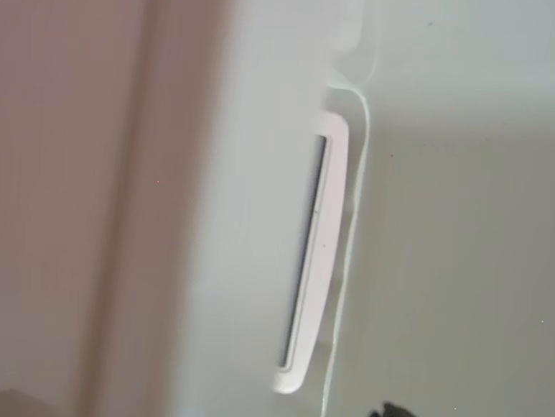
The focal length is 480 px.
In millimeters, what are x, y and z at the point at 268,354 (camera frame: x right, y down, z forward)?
(-2, 18, 67)

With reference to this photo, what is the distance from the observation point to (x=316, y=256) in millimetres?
262

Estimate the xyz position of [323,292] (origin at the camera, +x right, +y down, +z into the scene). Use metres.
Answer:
(0.020, 0.040, 0.274)

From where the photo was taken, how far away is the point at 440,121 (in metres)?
0.251

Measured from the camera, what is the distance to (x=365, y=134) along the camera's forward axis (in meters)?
0.269

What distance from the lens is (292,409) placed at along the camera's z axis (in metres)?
0.284

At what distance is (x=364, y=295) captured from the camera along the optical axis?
27.1 centimetres

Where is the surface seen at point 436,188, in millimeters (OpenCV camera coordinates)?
(69, -10, 255)

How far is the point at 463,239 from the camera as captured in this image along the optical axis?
24.8 centimetres

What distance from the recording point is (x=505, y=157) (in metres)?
0.240

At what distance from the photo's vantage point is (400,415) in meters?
0.103

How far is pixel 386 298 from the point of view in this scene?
0.265m
